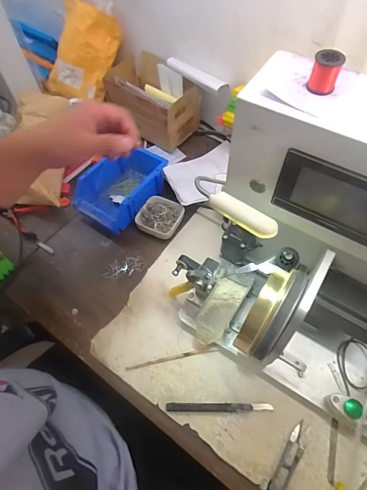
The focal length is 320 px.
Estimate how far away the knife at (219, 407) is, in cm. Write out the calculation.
Opposite edges: (165, 407), (274, 408)
Real size across the line of sight ≈ 16.2 cm
Apparent size = √((274 − 165)² + (408 − 407)²) = 109 px
Distance from the camera = focal length × real size ÷ apparent size = 320 × 16.2 ÷ 109 = 47.6 cm
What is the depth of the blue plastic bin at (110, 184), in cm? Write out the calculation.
Opposite edges: (88, 218), (153, 153)
Real size across the line of sight ≈ 19.1 cm
Apparent size = √((153 − 88)² + (218 − 153)²) = 92 px
Distance from the camera = focal length × real size ÷ apparent size = 320 × 19.1 ÷ 92 = 66.4 cm
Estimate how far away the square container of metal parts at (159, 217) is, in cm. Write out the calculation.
Opposite edges: (141, 207), (178, 226)
Real size across the line of sight ≈ 8.6 cm
Apparent size = √((178 − 141)² + (226 − 207)²) = 42 px
Distance from the camera = focal length × real size ÷ apparent size = 320 × 8.6 ÷ 42 = 65.5 cm
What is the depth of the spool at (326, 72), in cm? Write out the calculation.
Opposite edges: (333, 49), (319, 95)
Real size across the line of sight ≈ 4.7 cm
Apparent size = √((333 − 319)² + (95 − 49)²) = 48 px
Distance from the camera = focal length × real size ÷ apparent size = 320 × 4.7 ÷ 48 = 31.3 cm
